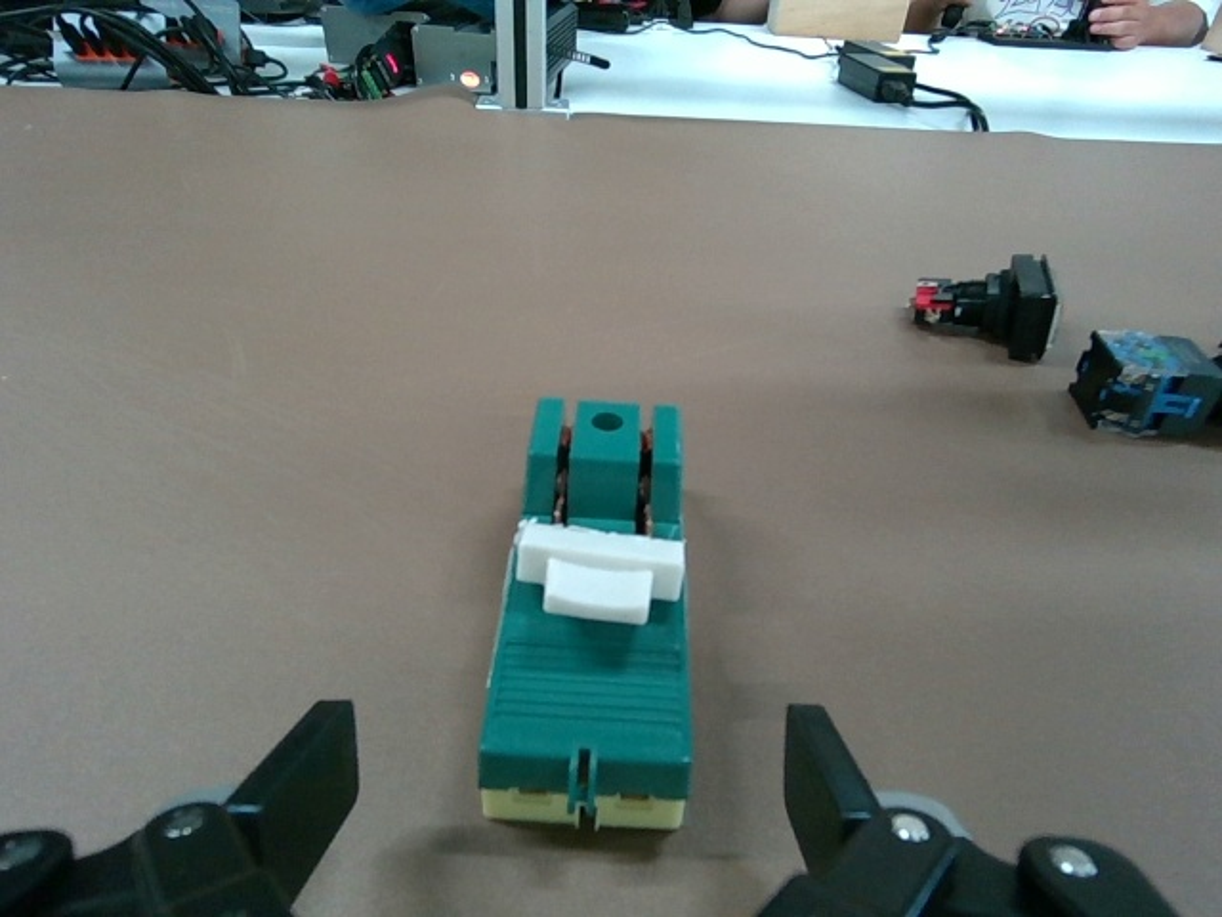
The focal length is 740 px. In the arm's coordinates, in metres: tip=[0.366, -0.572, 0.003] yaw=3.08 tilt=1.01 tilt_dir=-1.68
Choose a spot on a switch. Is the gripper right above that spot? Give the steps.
Switch: at (592, 669)
Going straight down, the gripper lands at: (570, 746)
Gap right in the image ~ 0.004 m
Gap up in the image ~ 0.007 m
Image right, in the arm's axes = (cos(yaw), sin(yaw)) = (cos(3.08), sin(3.08)) = (-0.998, 0.062)
Image up, in the arm's axes = (-sin(yaw), cos(yaw)) = (-0.062, -0.998)
Move = gap right * image right + gap up * image up = 0.004 * (-0.998, 0.062) + 0.007 * (-0.062, -0.998) = (-0.004, -0.007) m
Goal = tip + move = (0.366, -0.572) + (-0.004, -0.007) = (0.362, -0.579) m
Distance to move = sqrt((-0.004)**2 + (-0.007)**2) = 0.008 m
Lined up (within 0.02 m)? 0.008 < 0.02, so yes
